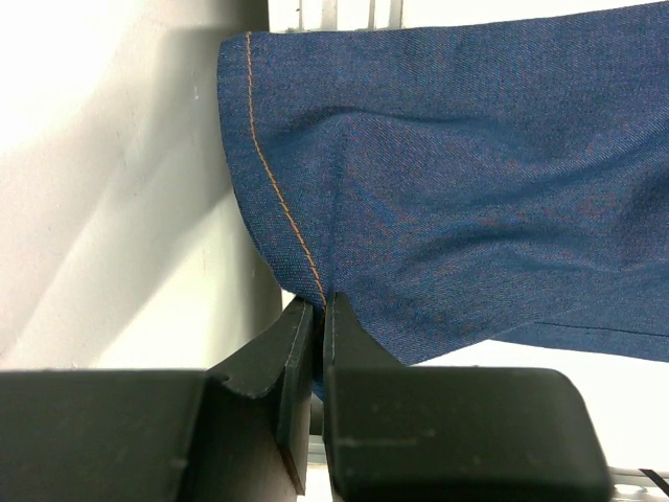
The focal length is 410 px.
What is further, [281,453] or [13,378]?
[281,453]

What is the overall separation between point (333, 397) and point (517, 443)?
17mm

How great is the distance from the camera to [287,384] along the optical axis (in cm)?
7.8

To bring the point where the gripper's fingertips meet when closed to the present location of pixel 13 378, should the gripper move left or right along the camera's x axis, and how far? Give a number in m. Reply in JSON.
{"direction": "left", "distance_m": 0.021}

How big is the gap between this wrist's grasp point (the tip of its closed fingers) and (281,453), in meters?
0.08

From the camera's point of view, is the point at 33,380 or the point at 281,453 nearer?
the point at 33,380

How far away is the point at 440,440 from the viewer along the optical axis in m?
0.03

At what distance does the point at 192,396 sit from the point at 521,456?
2.8 cm

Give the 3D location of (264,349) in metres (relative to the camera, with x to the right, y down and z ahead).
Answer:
(-0.016, 0.021, 0.090)

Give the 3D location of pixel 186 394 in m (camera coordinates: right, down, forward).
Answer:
(-0.013, 0.012, 0.036)

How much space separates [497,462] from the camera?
28 mm

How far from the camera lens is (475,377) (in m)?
0.03

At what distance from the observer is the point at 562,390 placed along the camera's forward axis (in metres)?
0.03

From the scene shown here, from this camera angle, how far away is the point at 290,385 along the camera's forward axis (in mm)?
80

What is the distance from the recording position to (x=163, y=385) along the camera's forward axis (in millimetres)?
33

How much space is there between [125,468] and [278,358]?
2.28 inches

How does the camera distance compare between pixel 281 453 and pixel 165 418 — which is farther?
pixel 281 453

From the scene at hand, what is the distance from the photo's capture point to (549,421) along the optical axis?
0.098ft

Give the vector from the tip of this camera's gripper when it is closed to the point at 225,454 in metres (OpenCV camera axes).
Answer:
(-0.007, 0.006, -0.105)

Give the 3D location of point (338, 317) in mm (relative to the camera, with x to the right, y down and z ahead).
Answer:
(0, 17, 114)

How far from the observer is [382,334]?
16.1 centimetres
